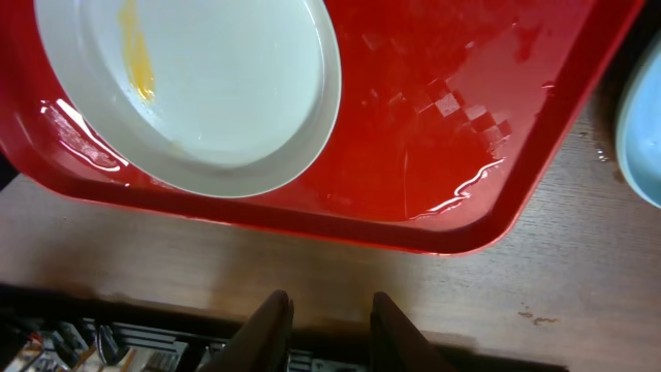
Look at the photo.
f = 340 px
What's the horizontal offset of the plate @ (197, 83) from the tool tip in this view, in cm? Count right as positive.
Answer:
-9.1
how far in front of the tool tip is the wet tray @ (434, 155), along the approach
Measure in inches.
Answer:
6.2
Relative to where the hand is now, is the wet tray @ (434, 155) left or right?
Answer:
right
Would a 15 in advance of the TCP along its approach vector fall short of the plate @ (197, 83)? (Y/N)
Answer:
N
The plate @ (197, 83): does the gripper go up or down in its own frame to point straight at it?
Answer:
up
